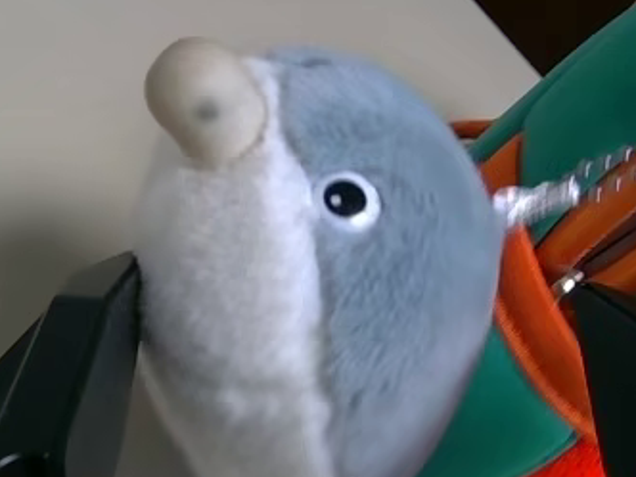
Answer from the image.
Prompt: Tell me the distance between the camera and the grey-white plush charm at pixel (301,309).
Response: 110 millimeters

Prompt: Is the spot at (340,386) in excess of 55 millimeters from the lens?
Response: yes

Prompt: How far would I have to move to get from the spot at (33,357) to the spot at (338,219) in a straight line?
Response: 46 millimeters

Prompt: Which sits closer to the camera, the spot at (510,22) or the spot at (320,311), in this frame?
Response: the spot at (320,311)

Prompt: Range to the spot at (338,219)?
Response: 112 millimeters

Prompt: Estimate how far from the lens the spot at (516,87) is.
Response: 551 millimeters

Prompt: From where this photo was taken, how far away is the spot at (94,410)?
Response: 92 millimeters

